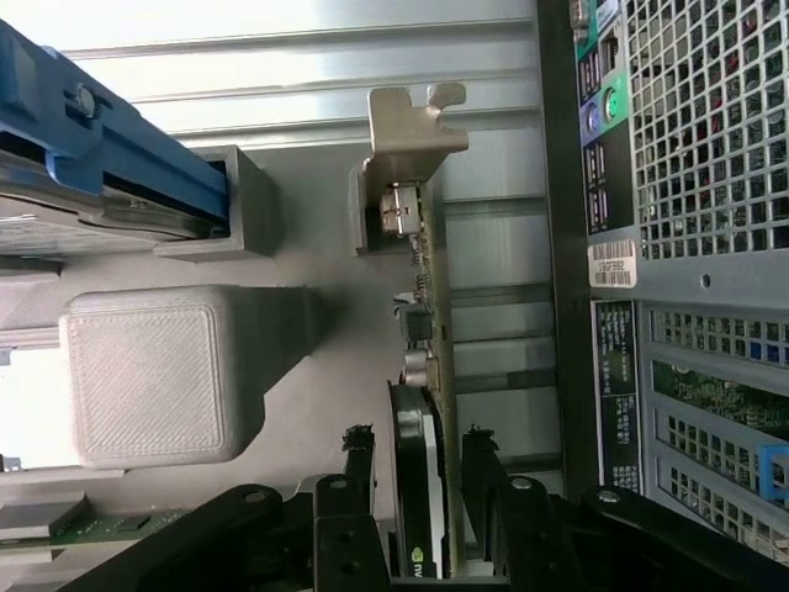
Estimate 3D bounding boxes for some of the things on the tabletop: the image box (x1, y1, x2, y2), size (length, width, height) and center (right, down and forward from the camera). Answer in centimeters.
- light gray box: [60, 286, 311, 469], [2.9, 2.8, 14.3], [-4.1, 1.2, 14.5] cm

